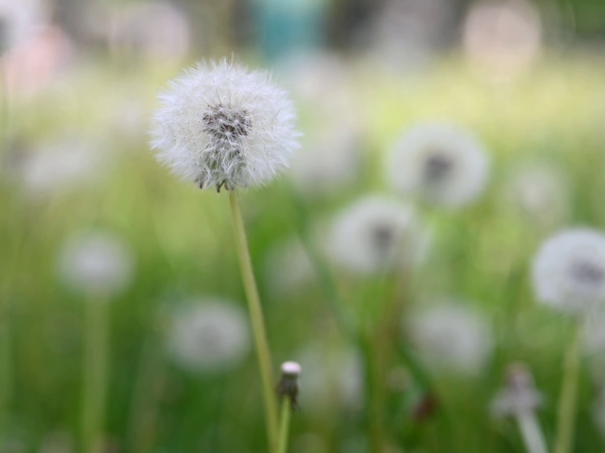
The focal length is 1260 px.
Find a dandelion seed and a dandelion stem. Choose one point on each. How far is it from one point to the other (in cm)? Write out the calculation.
Dandelion seed: at (225, 127), depth ≈ 38.5 cm
Dandelion stem: at (257, 332), depth ≈ 37.6 cm
Offset across the image ≈ 6.3 cm
Depth offset = 38.5 - 37.6 = 0.9 cm
Total distance = √(offset across the image² + depth offset²) = √(6.3² + 0.9²) = 6.4 cm
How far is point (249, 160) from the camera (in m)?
0.376
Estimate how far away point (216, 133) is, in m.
0.382
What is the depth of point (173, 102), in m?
0.388
